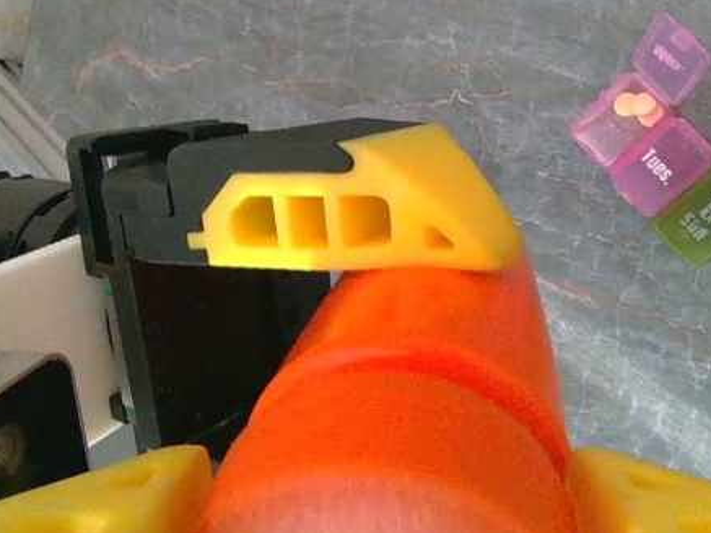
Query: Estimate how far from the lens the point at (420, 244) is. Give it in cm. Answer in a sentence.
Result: I'd say 12.0cm.
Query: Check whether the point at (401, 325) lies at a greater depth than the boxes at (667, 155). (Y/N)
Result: N.
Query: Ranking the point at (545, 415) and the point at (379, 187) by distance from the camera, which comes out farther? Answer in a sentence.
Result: The point at (379, 187) is further away.
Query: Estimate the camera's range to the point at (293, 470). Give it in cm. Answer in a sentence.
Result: Its depth is about 7.1cm.
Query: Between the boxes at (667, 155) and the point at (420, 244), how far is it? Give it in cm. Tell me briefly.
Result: Estimated: 19.5cm.
